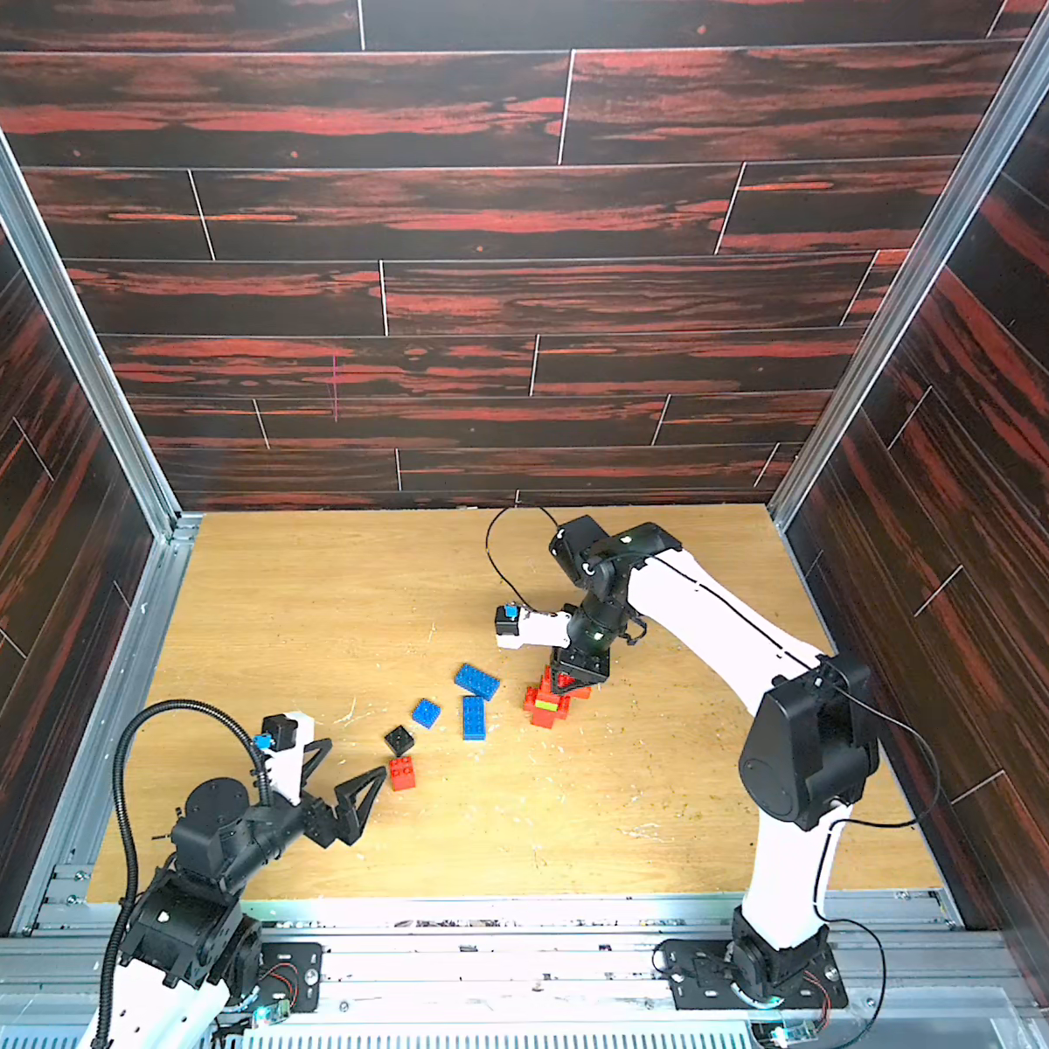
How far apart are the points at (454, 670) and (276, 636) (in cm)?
30.0
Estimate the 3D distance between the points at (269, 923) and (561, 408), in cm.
86.5
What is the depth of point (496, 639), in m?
0.80
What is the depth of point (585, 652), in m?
0.77
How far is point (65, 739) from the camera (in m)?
0.95
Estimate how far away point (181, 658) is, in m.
1.04
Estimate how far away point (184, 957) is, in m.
0.56
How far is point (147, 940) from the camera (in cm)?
56.8
